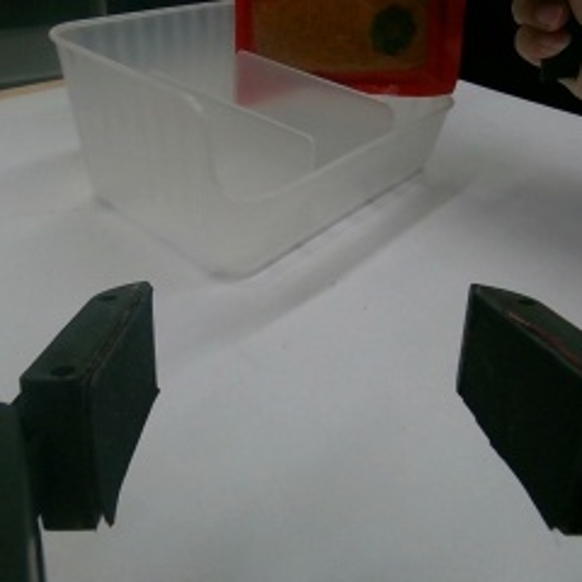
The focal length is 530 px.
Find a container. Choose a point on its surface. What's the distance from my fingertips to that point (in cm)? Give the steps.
Where the fingertips would meet: pixel (302, 326), depth ≈ 11.4 cm
Container: pixel (241, 151), depth ≈ 28.8 cm
Ahead = object depth - fingertip depth = 28.8 - 11.4 = 17.4 cm
Right of the fingertips ≈ -1.8 cm
Down from the fingertips ≈ -8.4 cm
Total distance = sqrt(ahead^2 + right^2 + down^2) = sqrt(17.4^2 + (-1.8)^2 + (-8.4)^2) = 19.4 cm
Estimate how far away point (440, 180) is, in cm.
38.1
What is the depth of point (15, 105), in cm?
41.3
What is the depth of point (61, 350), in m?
0.076
